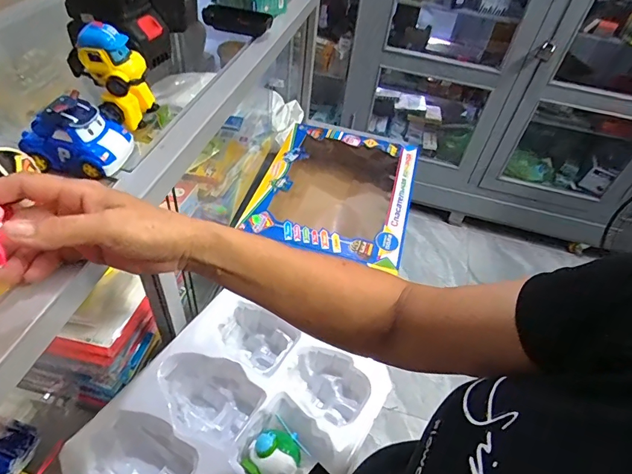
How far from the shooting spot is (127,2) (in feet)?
1.68

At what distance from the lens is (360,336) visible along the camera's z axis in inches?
15.14

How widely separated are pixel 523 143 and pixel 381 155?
40.33 inches

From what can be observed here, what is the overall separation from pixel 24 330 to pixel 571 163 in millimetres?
1924

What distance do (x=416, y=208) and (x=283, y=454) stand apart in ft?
5.27

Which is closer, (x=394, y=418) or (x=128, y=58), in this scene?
(x=128, y=58)

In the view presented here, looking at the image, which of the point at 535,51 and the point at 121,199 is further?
the point at 535,51

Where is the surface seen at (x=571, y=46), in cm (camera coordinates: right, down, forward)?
(87.3, -65.2, 141.7)

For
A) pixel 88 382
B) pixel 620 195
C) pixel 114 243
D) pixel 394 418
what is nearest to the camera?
pixel 114 243

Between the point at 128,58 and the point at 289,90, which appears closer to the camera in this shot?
the point at 128,58

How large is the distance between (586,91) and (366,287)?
1.50 m

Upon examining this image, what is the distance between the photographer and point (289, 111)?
111.3cm

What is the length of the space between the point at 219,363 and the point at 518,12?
1.54m

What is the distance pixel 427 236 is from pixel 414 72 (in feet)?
2.40

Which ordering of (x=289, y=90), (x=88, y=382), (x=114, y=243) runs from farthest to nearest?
(x=289, y=90), (x=88, y=382), (x=114, y=243)

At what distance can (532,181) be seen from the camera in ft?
5.83

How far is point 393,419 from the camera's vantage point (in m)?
1.34

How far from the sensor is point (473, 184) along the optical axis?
72.58 inches

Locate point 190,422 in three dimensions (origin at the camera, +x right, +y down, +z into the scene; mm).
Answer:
(-171, 252, 560)

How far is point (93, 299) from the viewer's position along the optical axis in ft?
1.90

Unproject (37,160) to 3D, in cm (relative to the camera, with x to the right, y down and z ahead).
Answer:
(-26.9, -7.4, 39.7)

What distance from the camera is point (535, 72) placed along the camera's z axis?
1.48 m

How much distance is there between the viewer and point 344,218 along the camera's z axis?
81.5 cm
